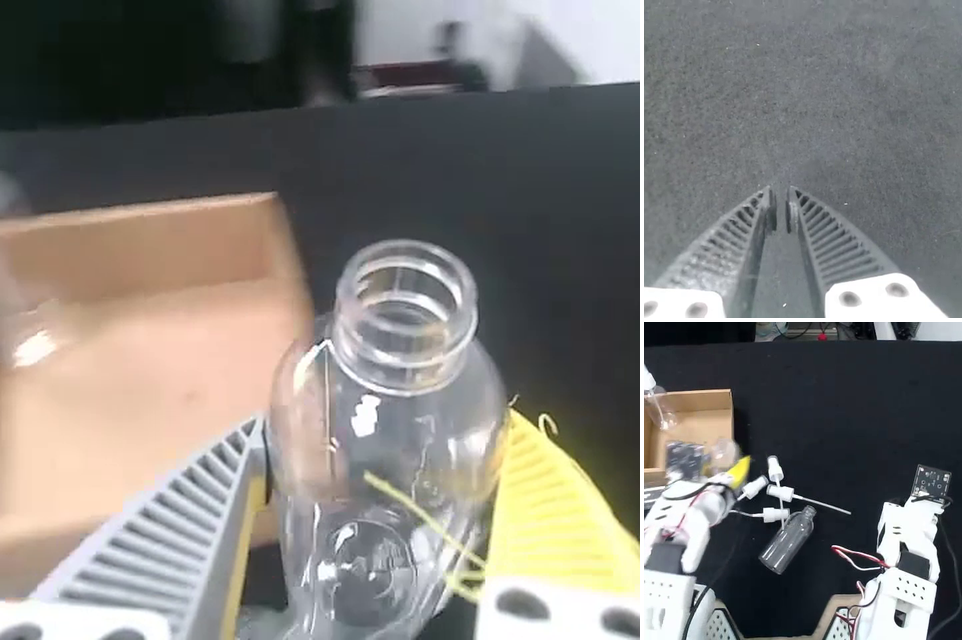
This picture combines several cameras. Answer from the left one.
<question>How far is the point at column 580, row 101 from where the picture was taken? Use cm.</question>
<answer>44.7</answer>
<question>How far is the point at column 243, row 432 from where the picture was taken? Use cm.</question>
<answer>11.6</answer>
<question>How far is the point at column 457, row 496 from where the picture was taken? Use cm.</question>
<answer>10.1</answer>
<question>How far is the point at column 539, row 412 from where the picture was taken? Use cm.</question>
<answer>28.3</answer>
